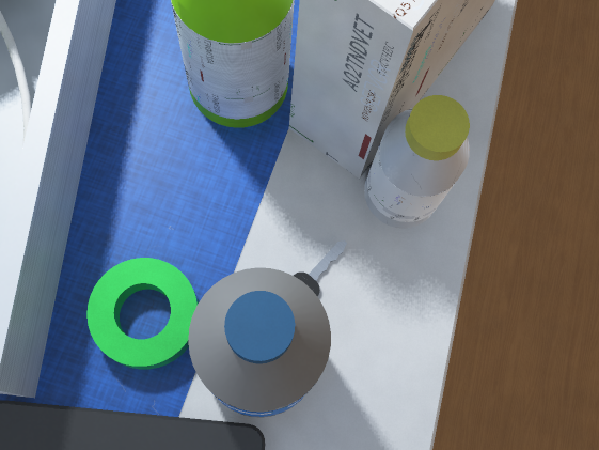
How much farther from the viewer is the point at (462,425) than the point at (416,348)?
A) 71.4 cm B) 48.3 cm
A)

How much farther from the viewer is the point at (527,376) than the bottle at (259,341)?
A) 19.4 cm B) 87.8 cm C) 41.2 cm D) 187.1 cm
B)

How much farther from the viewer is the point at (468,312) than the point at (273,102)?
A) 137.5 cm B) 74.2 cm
B)

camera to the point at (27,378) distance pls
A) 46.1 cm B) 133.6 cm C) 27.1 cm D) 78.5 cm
A)

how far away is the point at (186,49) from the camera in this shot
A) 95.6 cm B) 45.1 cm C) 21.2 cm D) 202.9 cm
B)

